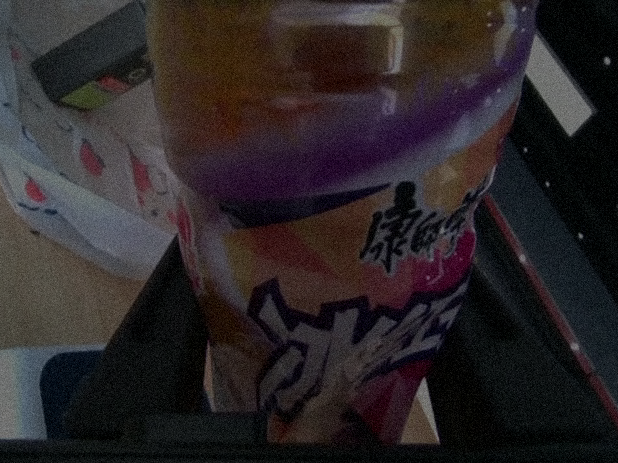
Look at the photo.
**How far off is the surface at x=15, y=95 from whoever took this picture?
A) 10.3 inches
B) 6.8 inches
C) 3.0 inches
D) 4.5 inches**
A) 10.3 inches

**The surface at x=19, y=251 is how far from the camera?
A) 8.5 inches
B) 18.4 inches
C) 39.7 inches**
A) 8.5 inches

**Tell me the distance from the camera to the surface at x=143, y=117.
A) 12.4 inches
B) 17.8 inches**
B) 17.8 inches

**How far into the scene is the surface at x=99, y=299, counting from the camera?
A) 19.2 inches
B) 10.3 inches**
B) 10.3 inches

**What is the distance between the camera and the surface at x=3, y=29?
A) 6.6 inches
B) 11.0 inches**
B) 11.0 inches

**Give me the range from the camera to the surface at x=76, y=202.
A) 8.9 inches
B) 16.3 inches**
A) 8.9 inches

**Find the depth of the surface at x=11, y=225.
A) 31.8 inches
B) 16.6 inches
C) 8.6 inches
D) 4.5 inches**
C) 8.6 inches

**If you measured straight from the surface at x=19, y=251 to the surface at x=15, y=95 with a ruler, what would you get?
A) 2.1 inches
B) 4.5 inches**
B) 4.5 inches

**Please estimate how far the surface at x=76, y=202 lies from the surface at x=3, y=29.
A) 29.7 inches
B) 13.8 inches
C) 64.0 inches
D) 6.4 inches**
D) 6.4 inches

